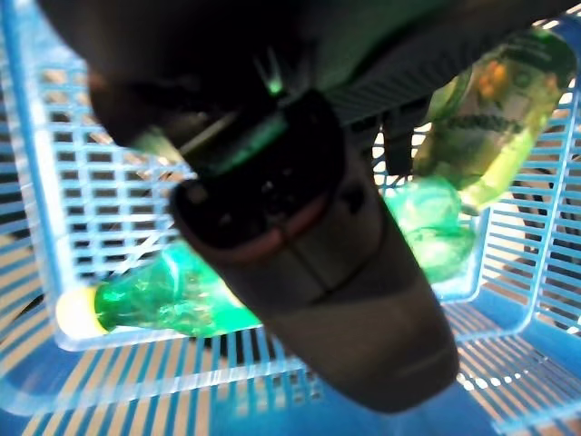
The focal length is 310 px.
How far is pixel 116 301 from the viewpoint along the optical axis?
248 mm

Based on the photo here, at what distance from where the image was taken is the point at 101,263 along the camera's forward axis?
1.211 feet

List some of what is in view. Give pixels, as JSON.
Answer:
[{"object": "green bottle", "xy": [163, 308]}]

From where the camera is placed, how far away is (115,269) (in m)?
0.373
